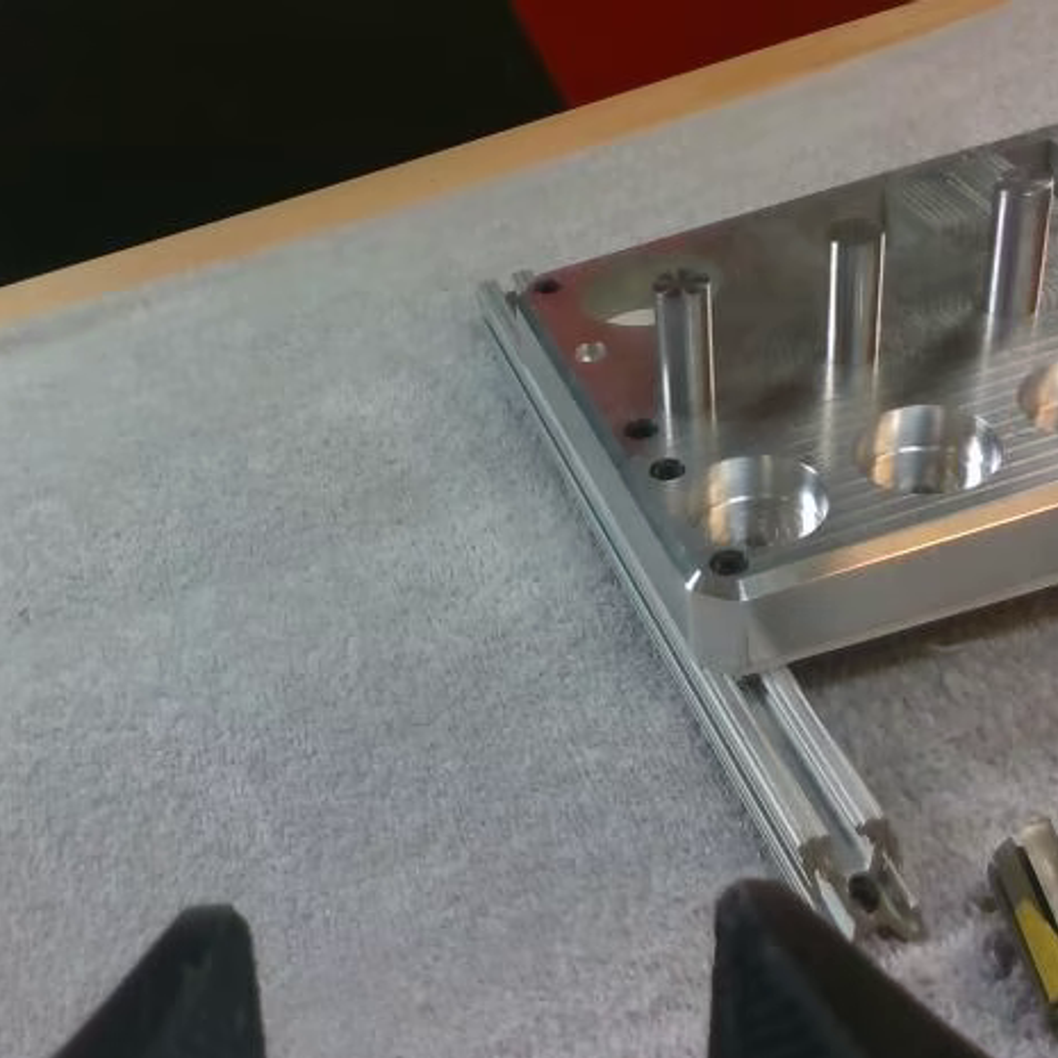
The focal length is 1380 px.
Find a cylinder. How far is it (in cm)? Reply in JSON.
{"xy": [1022, 194], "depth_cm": 40.7}
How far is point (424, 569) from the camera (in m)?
0.469
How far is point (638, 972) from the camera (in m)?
0.344
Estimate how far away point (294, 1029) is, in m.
0.349
